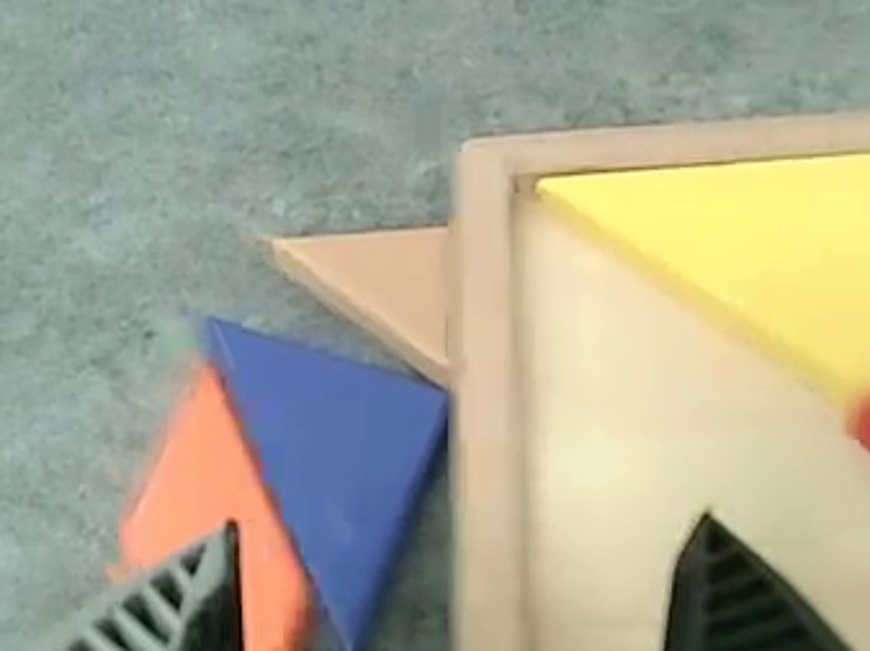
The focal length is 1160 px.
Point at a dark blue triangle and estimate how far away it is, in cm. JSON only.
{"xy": [346, 436], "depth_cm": 19.5}
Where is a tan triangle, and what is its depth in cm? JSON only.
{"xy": [379, 279], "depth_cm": 20.9}
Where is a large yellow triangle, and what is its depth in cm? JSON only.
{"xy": [832, 256], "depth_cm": 19.8}
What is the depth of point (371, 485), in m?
0.190
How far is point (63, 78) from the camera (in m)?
0.255
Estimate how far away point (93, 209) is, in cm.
23.5
